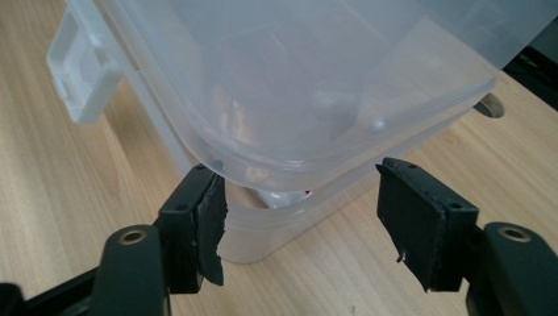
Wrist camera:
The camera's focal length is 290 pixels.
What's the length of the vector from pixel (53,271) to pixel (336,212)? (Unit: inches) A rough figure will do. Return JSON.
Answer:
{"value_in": 8}
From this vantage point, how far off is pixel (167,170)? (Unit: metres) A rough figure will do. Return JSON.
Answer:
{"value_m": 0.22}
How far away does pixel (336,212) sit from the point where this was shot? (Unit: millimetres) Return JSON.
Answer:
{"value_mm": 229}
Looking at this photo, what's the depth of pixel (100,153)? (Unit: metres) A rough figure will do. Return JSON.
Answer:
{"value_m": 0.22}
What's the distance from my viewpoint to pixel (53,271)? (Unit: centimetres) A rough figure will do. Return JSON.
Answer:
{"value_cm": 17}
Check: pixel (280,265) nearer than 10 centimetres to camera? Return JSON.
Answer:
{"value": false}
